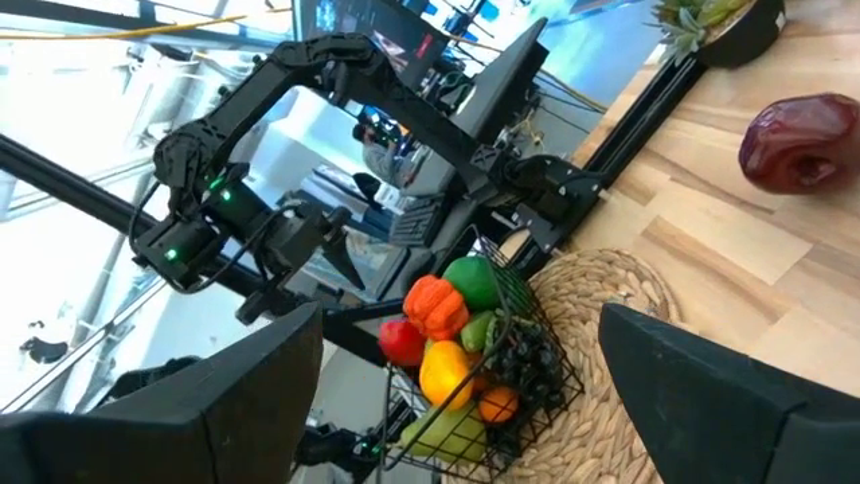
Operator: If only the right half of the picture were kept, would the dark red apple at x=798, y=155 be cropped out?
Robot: no
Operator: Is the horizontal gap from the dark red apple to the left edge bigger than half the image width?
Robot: yes
